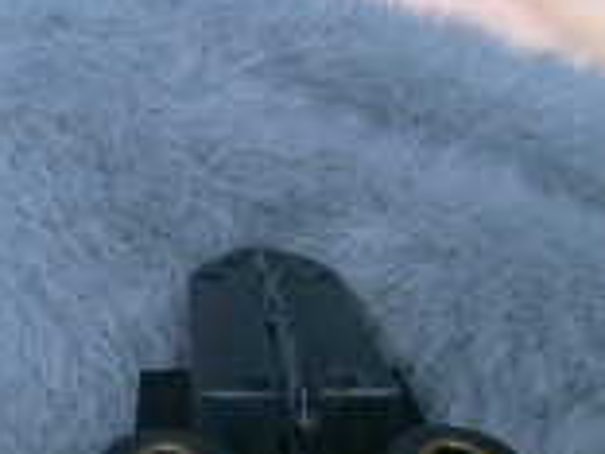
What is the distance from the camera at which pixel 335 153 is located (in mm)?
112

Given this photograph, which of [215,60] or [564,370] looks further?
[215,60]

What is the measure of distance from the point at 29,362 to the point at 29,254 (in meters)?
0.015

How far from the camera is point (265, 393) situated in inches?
2.99

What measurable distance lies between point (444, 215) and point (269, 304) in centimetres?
2.5

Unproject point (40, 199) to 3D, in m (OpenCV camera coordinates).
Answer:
(-0.035, -0.004, 0.108)

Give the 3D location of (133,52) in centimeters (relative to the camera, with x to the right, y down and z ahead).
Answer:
(-2.4, -2.5, 11.9)

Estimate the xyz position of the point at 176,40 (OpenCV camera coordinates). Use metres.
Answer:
(-0.018, -0.026, 0.120)

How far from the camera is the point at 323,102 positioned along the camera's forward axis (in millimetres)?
117

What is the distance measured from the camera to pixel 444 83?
0.392 ft

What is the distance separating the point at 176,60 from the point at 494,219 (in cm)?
4.8

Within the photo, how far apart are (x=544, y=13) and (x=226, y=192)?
69 millimetres

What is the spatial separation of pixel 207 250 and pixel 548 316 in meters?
0.040

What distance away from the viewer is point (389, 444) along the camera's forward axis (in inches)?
2.85

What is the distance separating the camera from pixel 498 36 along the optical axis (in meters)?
0.142

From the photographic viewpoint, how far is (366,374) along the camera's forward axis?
0.079 metres

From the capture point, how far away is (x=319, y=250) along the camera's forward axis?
10.5 cm

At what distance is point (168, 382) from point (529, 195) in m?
0.052

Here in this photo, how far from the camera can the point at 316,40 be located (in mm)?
120

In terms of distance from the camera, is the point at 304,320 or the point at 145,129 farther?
the point at 145,129
